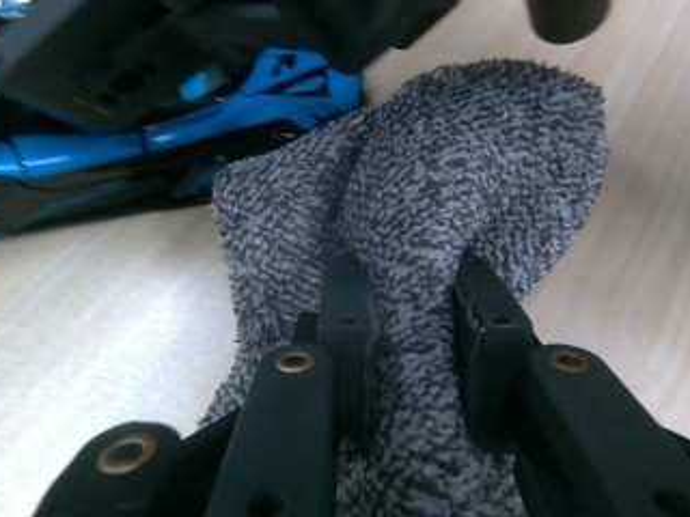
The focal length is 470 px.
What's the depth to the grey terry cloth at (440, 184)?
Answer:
78 millimetres
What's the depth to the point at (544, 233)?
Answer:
84 millimetres
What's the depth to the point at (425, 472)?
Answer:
62 millimetres
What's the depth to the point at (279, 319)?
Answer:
92 millimetres
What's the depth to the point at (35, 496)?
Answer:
98 millimetres
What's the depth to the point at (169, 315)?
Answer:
116 millimetres
